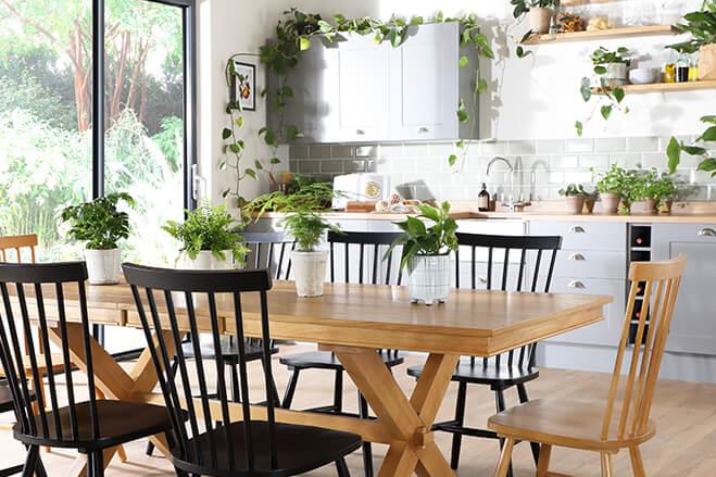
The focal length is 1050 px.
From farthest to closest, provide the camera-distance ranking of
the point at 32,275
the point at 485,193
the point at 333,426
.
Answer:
the point at 485,193, the point at 333,426, the point at 32,275

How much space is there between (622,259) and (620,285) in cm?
15

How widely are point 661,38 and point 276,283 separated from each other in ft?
11.5

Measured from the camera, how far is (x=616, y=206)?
6336mm

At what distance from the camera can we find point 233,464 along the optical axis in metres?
2.55

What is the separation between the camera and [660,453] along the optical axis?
14.1 ft

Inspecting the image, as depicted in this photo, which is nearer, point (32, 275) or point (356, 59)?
point (32, 275)

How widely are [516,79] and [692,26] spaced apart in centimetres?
122

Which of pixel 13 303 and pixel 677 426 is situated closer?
pixel 13 303

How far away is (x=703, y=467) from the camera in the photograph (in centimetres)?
408

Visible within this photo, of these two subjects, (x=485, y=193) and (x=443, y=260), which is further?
(x=485, y=193)

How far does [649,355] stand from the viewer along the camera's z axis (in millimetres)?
3011

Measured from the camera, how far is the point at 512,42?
6.95 meters

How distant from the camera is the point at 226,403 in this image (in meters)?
2.57

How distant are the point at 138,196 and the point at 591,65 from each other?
9.69 ft

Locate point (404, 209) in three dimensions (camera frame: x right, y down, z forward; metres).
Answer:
(0.30, -0.19, 6.89)

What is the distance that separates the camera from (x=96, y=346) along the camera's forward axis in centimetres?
369

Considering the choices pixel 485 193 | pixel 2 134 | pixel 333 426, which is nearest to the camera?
pixel 333 426

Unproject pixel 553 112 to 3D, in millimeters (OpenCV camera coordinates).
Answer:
(1259, -810, 6810)

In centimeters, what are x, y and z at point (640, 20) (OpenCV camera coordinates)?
(173, -133, 648)

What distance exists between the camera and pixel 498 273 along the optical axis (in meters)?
6.47

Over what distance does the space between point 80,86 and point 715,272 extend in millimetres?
3755

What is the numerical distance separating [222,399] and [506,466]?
2.96 ft
